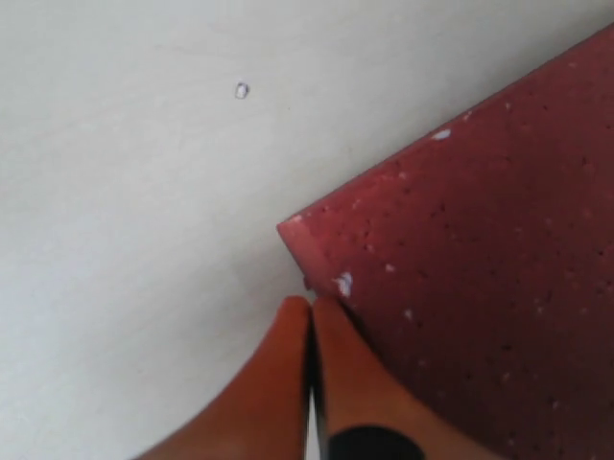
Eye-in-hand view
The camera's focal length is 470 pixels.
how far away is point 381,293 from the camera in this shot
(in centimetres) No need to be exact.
Looks like 11 centimetres.

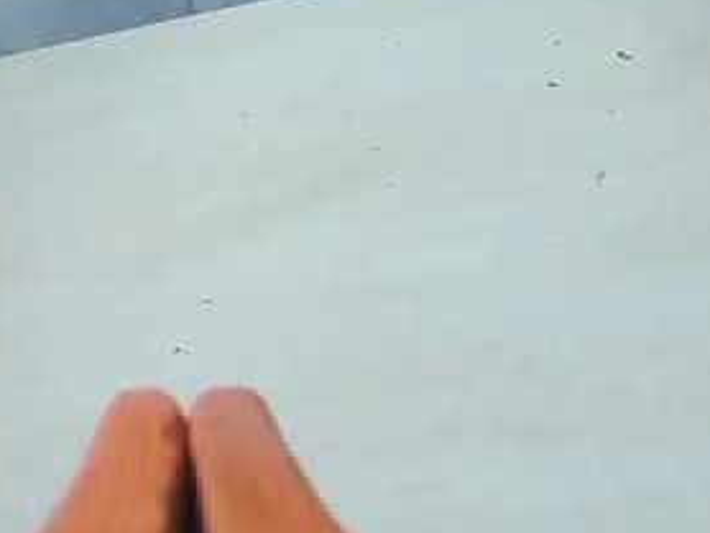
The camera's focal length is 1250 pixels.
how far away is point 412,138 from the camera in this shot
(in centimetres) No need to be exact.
Looks like 53 centimetres.

